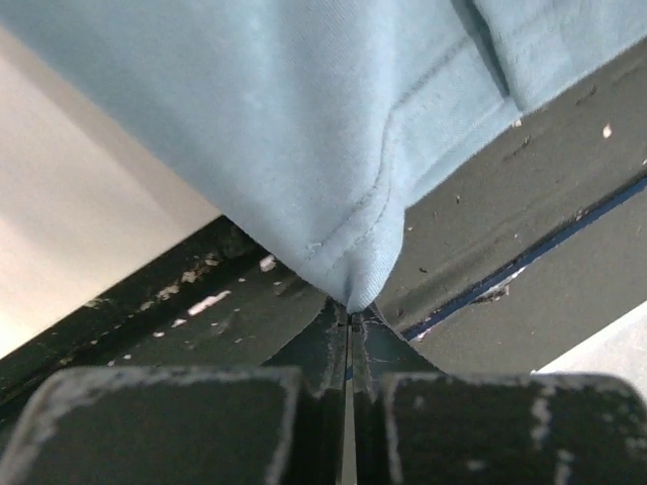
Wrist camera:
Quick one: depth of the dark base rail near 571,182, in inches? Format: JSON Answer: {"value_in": 6.1}
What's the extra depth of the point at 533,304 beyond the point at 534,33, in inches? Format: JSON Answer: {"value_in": 2.2}
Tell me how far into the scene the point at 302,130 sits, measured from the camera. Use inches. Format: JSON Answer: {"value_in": 4.8}
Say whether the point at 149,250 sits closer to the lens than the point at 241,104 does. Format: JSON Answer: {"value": false}
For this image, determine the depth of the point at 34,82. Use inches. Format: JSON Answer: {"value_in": 4.6}
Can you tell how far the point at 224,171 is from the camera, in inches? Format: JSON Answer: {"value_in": 4.9}
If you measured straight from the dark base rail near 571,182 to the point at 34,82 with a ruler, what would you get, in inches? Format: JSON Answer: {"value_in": 6.8}
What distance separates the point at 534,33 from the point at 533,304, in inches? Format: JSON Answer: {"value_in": 4.2}
